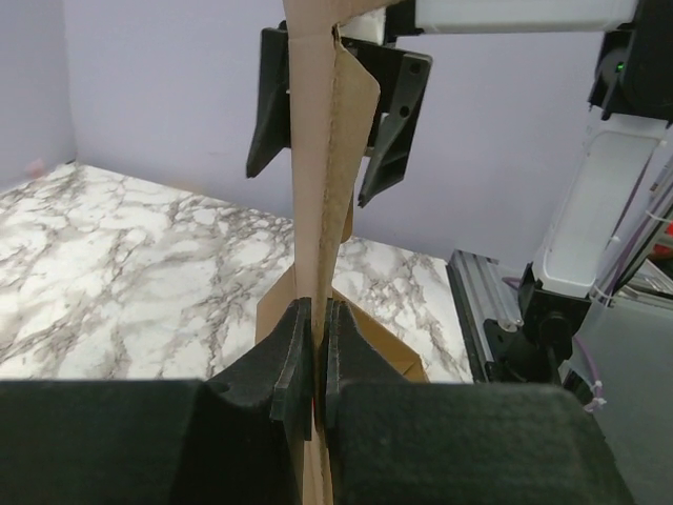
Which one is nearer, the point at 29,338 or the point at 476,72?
the point at 29,338

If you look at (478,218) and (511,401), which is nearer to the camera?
(511,401)

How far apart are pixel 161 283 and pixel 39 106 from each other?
0.393 metres

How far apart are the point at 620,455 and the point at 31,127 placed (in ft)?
3.086

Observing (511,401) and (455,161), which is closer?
(511,401)

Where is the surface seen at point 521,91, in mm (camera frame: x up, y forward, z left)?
(267, 654, -290)

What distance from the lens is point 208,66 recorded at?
26.65 inches

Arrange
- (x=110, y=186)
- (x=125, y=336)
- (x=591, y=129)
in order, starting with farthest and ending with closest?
1. (x=110, y=186)
2. (x=125, y=336)
3. (x=591, y=129)

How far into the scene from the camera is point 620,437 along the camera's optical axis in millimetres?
496

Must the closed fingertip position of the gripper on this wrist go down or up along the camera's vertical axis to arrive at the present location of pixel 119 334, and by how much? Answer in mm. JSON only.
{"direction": "down", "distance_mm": 64}

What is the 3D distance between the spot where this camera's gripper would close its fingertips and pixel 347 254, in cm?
56.1

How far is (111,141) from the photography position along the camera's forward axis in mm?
752

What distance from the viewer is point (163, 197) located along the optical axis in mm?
716

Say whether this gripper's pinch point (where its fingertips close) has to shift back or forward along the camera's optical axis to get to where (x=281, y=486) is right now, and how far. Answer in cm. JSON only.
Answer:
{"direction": "back", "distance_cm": 7.9}

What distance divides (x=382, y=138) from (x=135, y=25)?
0.569 metres

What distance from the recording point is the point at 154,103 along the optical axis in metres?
0.713

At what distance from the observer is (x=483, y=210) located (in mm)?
763

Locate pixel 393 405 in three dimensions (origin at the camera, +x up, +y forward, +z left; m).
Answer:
(-0.012, 0.033, -0.004)

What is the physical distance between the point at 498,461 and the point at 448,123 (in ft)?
2.368

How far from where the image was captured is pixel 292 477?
77 millimetres

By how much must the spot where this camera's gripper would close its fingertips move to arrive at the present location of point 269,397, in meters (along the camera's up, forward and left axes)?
(-0.003, -0.084, 0.004)

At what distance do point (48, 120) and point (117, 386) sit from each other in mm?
829

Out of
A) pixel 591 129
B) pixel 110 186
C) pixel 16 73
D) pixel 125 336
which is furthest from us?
pixel 110 186

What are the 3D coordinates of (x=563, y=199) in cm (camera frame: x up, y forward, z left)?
(6.4, 45.0, -24.6)

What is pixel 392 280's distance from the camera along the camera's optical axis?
0.674m

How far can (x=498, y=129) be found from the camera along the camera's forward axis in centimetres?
68.7

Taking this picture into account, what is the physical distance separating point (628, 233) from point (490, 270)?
0.829 ft
